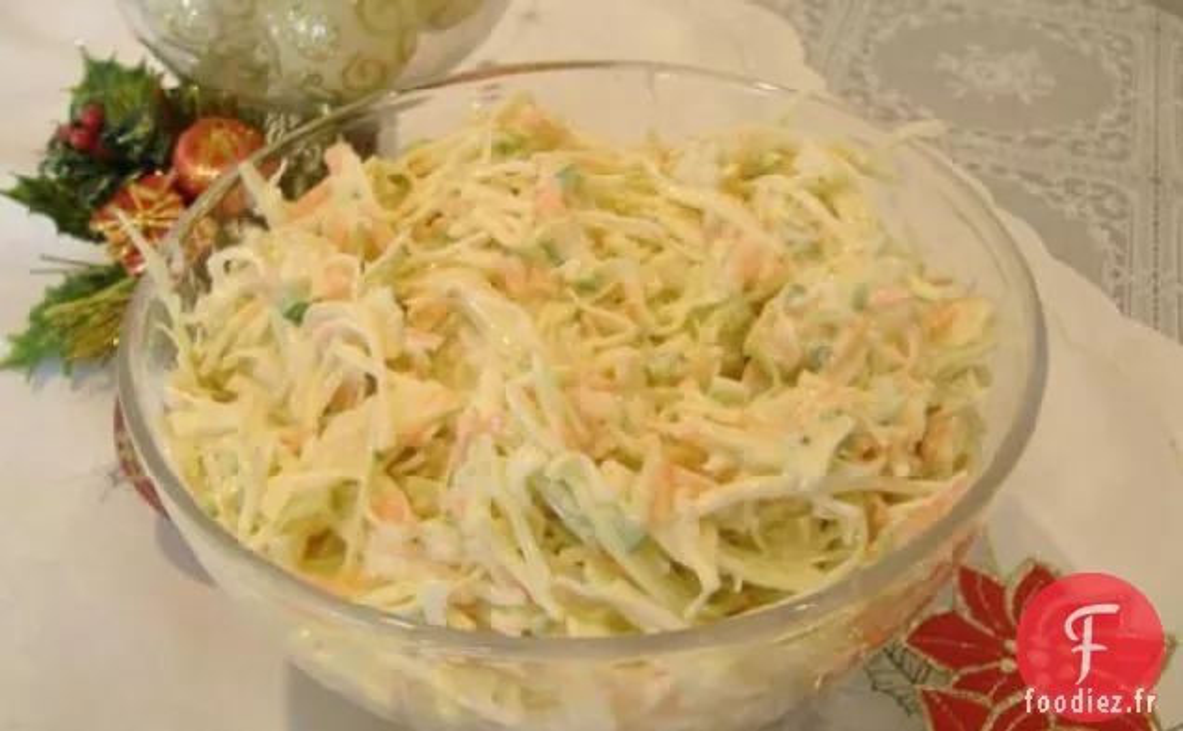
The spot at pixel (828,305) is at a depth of 53 centimetres.
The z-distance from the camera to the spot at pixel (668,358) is 54 centimetres.
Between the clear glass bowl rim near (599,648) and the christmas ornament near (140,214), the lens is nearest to the clear glass bowl rim.
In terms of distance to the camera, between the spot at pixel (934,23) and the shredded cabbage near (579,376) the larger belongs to the spot at pixel (934,23).
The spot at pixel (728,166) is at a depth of 60 centimetres.
